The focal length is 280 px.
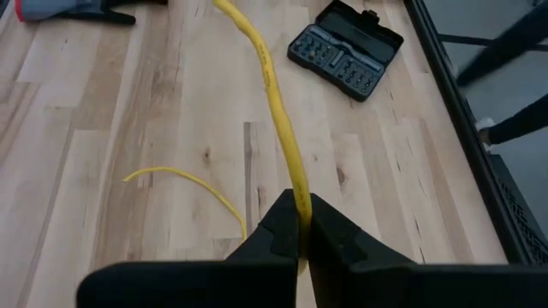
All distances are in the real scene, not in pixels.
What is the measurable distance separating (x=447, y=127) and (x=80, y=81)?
57.6 centimetres

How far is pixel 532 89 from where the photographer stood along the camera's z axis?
1.725 m

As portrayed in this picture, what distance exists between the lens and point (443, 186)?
16.30 inches

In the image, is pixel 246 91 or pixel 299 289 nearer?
pixel 299 289

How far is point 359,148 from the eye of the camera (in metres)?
0.420

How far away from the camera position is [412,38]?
553 mm

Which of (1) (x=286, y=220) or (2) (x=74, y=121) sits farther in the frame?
(2) (x=74, y=121)

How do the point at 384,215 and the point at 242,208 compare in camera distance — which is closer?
the point at 242,208

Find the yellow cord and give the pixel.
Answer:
[297,192]

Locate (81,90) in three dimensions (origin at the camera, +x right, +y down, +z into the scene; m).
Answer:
(-0.272, -0.092, 0.387)

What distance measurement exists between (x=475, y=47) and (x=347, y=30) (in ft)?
6.039

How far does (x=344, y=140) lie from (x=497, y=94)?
1.781m

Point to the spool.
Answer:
(258, 51)

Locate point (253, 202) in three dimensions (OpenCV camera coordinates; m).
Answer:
(-0.028, 0.060, 0.358)

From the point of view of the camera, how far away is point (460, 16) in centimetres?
194.6

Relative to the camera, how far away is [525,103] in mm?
1659

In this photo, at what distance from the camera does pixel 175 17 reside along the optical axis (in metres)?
0.474

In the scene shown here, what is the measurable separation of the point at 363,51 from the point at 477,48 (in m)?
1.871

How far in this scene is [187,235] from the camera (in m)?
0.328
